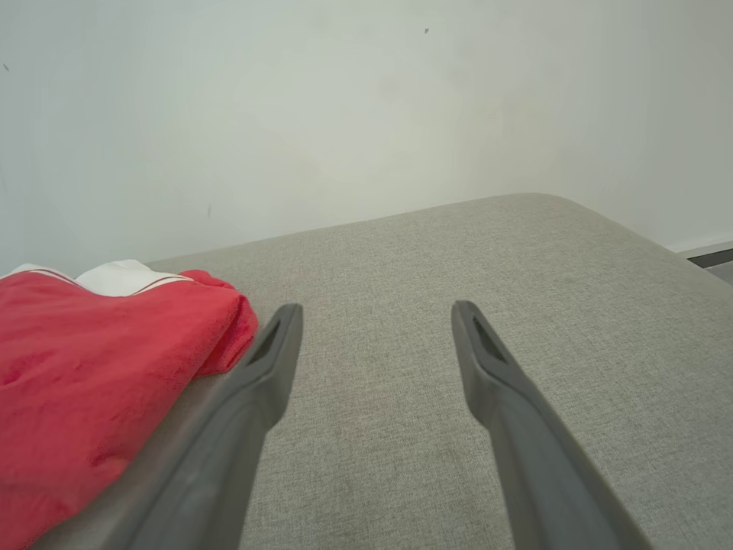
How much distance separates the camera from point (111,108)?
53.7 cm or so.
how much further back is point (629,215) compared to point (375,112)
by 15.2 cm
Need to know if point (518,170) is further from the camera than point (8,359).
Yes.
